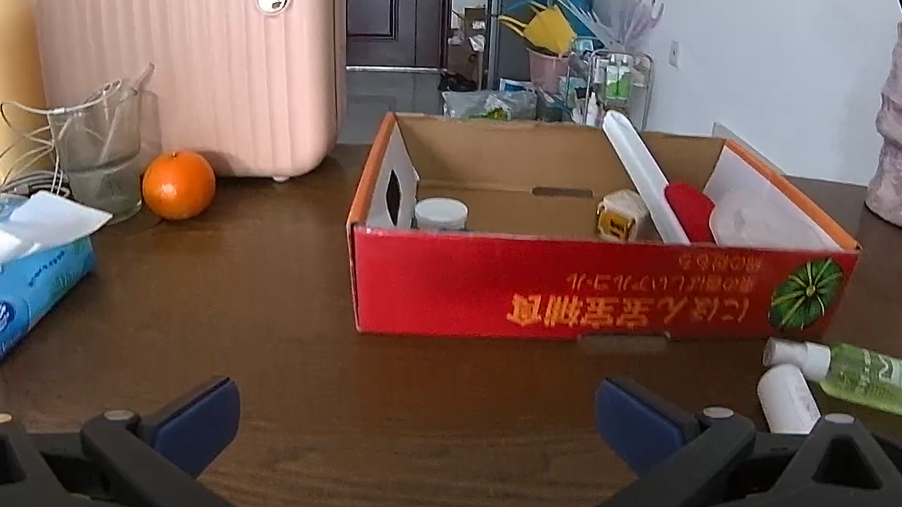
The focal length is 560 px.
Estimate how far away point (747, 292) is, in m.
0.30
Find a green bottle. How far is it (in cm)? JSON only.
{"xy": [881, 377], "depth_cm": 23.9}
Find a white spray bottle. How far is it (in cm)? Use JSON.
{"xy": [791, 400], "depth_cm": 23.0}
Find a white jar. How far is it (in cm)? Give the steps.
Pixel: (440, 216)
Edge pixels: (413, 214), (468, 214)
Apparent size = 468 − 413 = 55 px
Actual size ≈ 4.2 cm
Depth = focal length × actual size ÷ apparent size = 560 × 4.2 ÷ 55 = 42.8 cm
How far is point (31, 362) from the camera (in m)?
0.28
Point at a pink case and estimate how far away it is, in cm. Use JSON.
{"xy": [198, 58], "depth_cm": 45.1}
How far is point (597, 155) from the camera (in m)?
0.50
